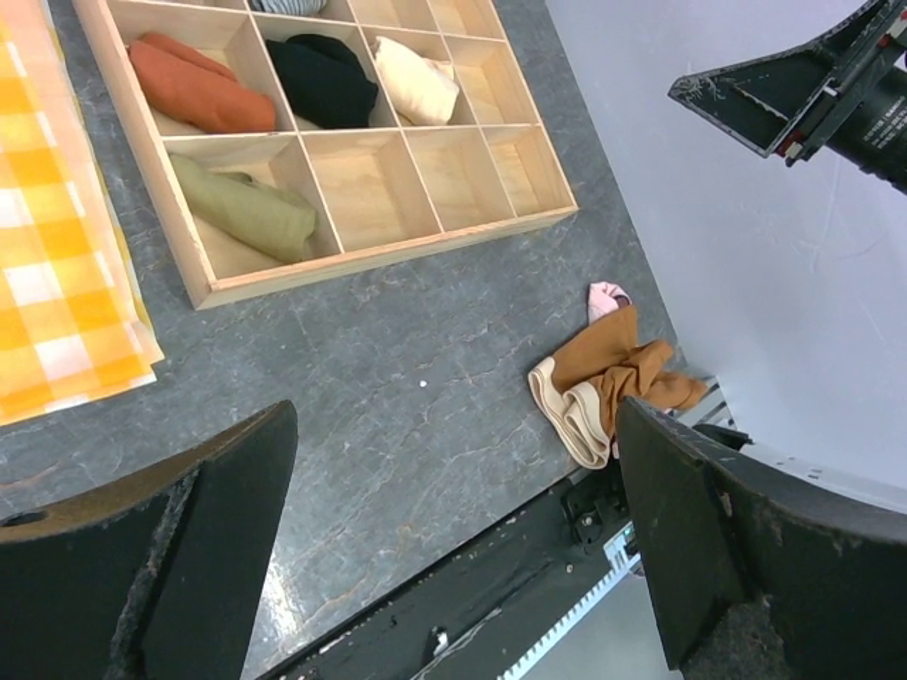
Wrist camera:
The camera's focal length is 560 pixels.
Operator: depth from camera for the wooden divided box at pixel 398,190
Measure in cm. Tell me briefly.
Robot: Looks like 54.8 centimetres.
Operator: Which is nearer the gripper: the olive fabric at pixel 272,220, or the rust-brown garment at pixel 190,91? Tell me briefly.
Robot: The olive fabric.
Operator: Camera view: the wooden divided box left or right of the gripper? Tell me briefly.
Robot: Left, no doubt.
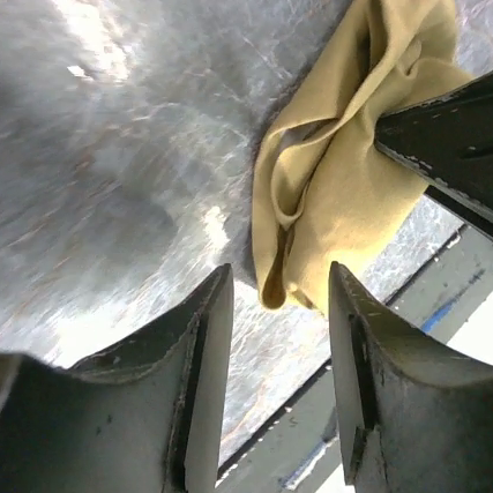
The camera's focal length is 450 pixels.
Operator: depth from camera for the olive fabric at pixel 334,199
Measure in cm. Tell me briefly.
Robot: Looks like 16.4 centimetres.
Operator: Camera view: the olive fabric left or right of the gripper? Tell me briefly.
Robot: Right, no doubt.
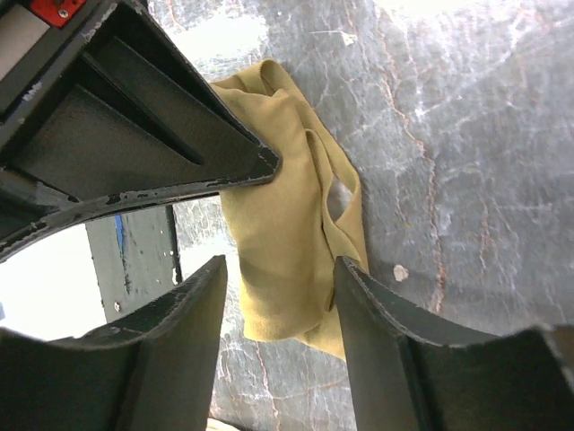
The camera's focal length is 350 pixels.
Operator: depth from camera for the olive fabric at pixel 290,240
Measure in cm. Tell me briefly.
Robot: Looks like 12.9 centimetres.
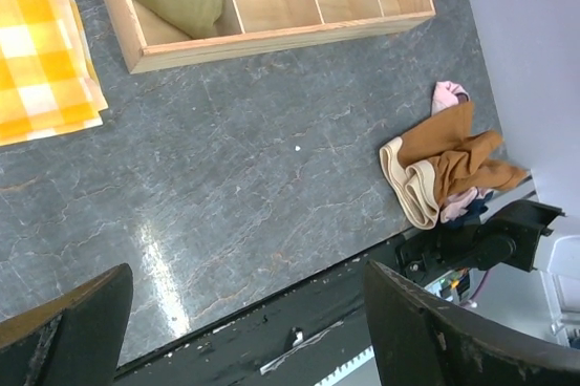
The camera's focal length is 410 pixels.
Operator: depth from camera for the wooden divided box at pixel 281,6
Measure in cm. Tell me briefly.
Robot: Looks like 49.6 centimetres.
